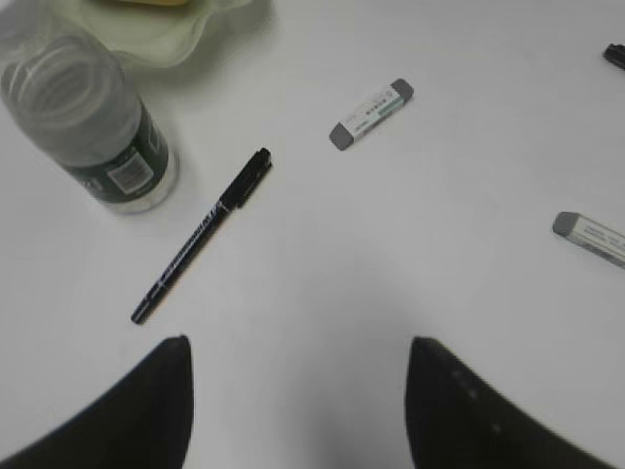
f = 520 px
Which edge of the eraser located at (388, 101), left or right as the camera sees it, should a person grab to hold it at the end nearest the gripper? left
Which of the eraser located at (388, 101) or the black pen located at (245, 184) leaves more empty space between itself and the bottom of the image? the eraser
If sunlight bounced off a mirror at the black pen located at (245, 184) and landed on the eraser located at (388, 101), which way in the frame would the reflected light travel, right or left? right
If each object's y is its pixel distance from the top edge of the image, which is farther from zero, the eraser located at (388, 101) or the black pen located at (245, 184)? the black pen
